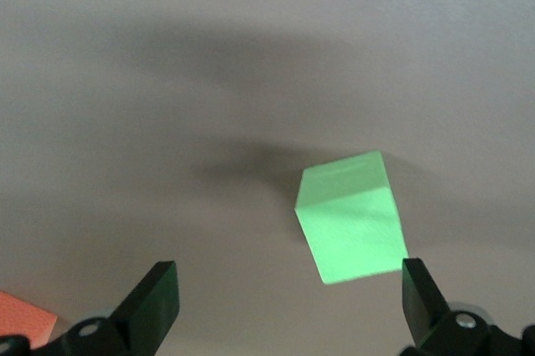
Q: Tool tip moves 400 millimetres along its heading. Still short of the orange cube afterwards? True or false?
A: false
Q: Tell me how much farther the gripper must advance to line up with the green block. I need it in mm. Leave out the unit.
A: 60
Q: side-to-side offset of the orange cube from fingertips
I need it in mm.
A: left: 257
Q: How far apart sideways are the gripper tips and the green block, and in what direction, in mm?
A: right: 32
Q: What is the vertical displacement of the orange cube from the gripper axis in the tool frame, in mm?
A: down: 133
